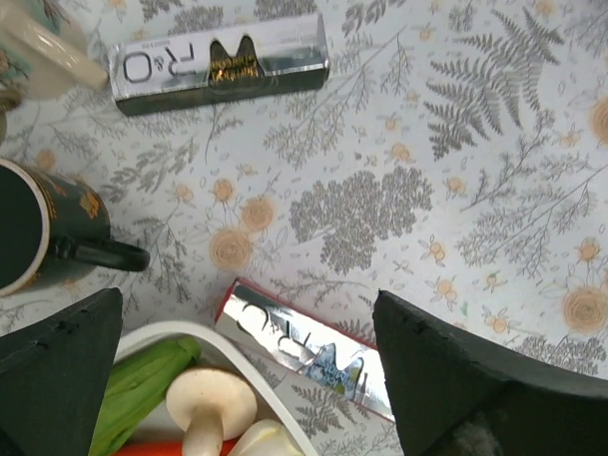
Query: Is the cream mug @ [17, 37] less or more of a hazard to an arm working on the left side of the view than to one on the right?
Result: more
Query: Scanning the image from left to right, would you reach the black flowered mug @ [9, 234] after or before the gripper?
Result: before
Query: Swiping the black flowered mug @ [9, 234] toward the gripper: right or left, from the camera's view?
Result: right
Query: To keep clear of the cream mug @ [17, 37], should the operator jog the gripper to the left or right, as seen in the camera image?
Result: right
